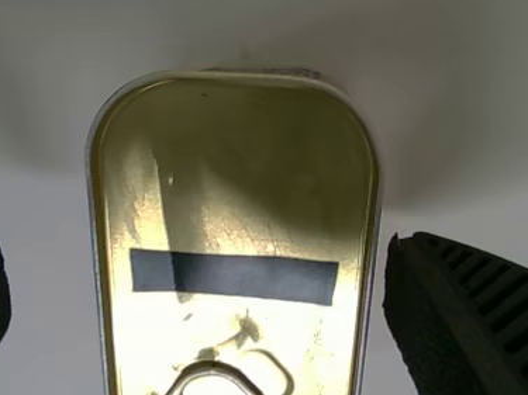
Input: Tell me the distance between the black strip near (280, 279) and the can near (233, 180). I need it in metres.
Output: around 0.023 m
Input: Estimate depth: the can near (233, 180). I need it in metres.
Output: around 0.107 m
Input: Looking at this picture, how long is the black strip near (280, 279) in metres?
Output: around 0.042 m
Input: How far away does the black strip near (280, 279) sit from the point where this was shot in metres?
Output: around 0.113 m
